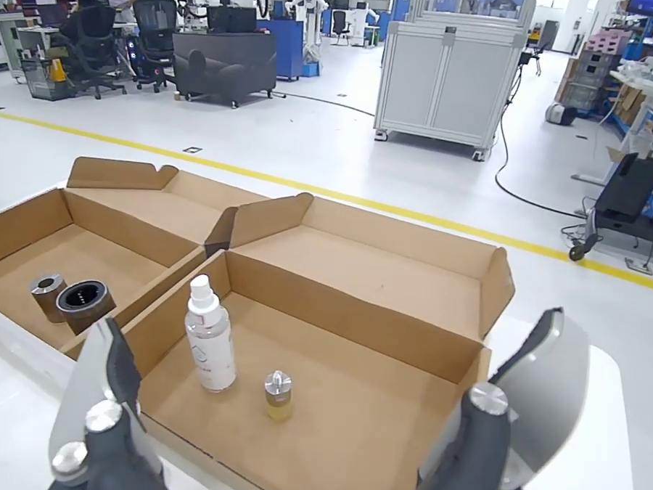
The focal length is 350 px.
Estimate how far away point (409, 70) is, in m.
2.252
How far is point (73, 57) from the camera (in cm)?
369.6
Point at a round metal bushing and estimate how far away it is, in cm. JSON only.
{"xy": [82, 303], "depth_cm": 38.5}
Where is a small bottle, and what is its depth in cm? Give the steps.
Position in the image: (208, 319)
Opposite edges: (188, 337), (230, 329)
Size in the image = sqrt((230 - 188)**2 + (337 - 329)**2) = 43 px
Real size ~ 3.7 cm
Distance = focal length * real size / size in the image = 350 * 3.7 / 43 = 30.1 cm
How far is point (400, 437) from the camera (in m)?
0.335
